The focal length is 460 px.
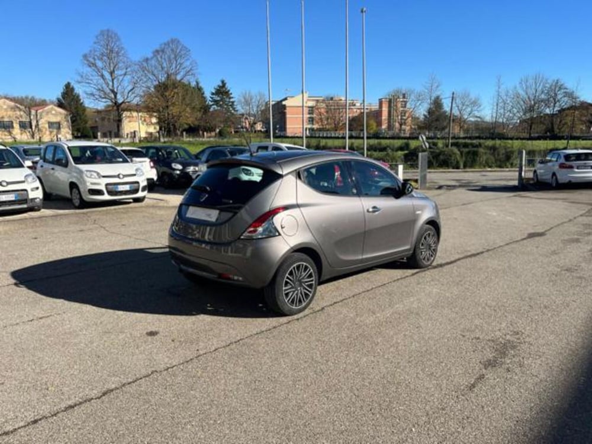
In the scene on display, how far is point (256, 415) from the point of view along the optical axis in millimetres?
2936

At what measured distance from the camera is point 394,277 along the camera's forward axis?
6043mm

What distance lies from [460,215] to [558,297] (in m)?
6.93

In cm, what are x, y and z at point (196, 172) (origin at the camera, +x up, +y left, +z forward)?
(179, 359, 1656)

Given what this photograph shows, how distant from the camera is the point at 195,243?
466cm

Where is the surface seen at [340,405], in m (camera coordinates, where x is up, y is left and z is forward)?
(-1.23, -0.29, 3.06)

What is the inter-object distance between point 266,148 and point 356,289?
13.4 meters

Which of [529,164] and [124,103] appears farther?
[124,103]

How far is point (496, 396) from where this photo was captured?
3195mm

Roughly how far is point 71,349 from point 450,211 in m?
11.0

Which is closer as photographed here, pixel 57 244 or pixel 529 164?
pixel 57 244

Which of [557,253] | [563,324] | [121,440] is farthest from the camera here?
[557,253]

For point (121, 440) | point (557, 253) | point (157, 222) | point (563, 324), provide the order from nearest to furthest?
1. point (121, 440)
2. point (563, 324)
3. point (557, 253)
4. point (157, 222)

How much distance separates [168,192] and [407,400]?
14.1m

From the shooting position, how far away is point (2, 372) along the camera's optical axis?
3463 mm

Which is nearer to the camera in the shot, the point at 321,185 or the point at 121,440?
the point at 121,440

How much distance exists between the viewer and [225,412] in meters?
2.97

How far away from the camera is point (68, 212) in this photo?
11250mm

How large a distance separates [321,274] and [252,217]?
3.52ft

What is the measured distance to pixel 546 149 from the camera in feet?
130

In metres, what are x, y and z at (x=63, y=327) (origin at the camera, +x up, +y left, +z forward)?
(-0.99, 2.18, 4.30)

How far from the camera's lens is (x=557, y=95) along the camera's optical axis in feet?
234

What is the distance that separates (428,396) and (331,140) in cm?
6589
